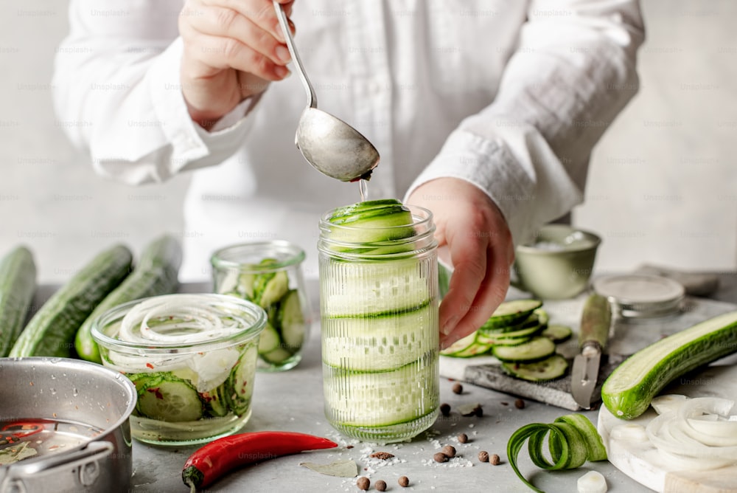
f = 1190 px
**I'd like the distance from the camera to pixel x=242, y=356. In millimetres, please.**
859 mm.

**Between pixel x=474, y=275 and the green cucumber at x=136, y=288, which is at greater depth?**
The green cucumber at x=136, y=288.

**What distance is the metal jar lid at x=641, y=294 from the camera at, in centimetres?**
111.0 cm.

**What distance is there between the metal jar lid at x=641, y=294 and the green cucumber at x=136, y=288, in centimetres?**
46.4 cm.

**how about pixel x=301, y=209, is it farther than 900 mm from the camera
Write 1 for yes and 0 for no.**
1

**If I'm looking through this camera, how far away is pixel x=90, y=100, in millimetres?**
1123 mm.

